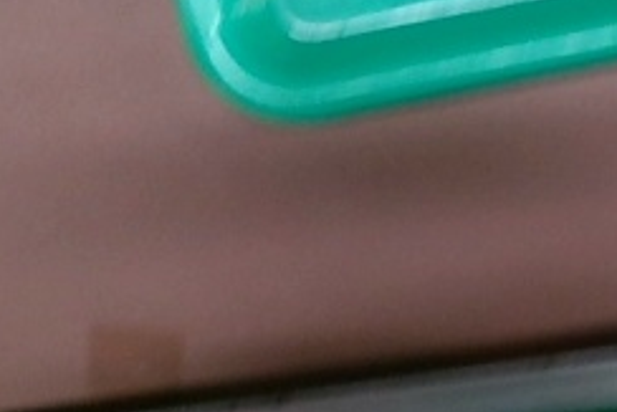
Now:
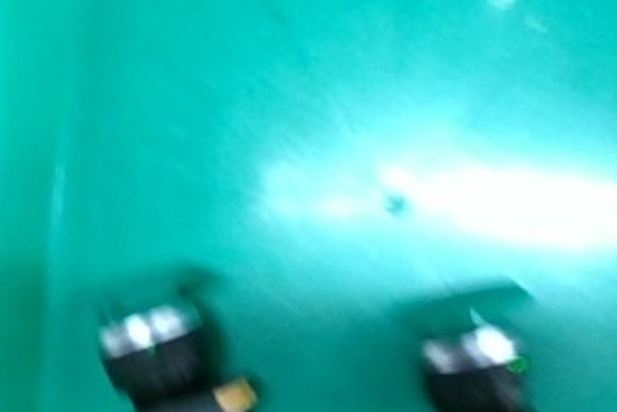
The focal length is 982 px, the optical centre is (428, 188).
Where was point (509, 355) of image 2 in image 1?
out of view
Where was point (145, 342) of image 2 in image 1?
out of view
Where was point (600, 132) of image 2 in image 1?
out of view
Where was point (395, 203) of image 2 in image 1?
out of view
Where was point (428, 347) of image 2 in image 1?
out of view
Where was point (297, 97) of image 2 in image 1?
out of view
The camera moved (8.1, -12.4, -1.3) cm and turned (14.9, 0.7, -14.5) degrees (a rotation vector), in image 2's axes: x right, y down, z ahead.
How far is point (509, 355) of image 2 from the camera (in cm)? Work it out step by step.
Same point in image 1: out of view, so can't triangulate
Estimated depth ≈ 26.7 cm
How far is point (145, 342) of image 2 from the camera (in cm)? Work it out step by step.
Same point in image 1: out of view, so can't triangulate
Estimated depth ≈ 26.6 cm
